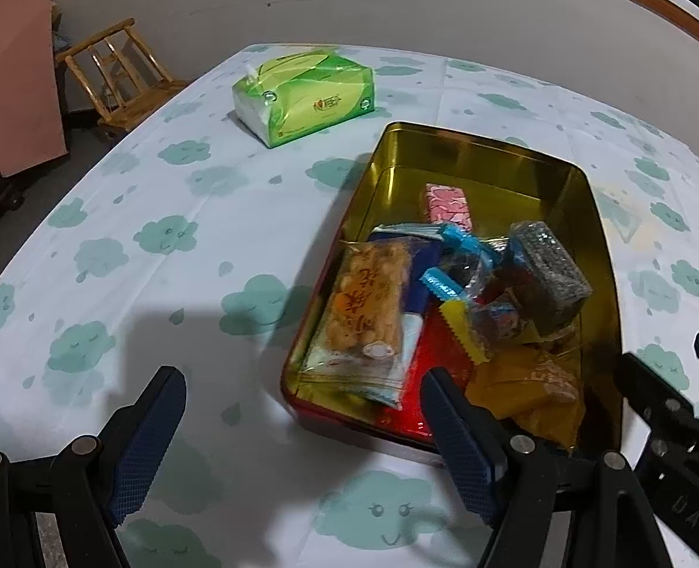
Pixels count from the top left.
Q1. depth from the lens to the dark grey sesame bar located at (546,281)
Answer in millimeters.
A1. 171

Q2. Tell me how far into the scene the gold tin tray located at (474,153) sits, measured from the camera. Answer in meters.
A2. 0.275

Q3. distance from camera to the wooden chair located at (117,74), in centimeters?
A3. 113.7

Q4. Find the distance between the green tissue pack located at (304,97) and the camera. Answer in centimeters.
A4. 32.3

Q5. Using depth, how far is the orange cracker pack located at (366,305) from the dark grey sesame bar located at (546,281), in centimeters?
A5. 9.8

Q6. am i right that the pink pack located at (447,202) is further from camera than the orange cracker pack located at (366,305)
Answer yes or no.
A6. yes

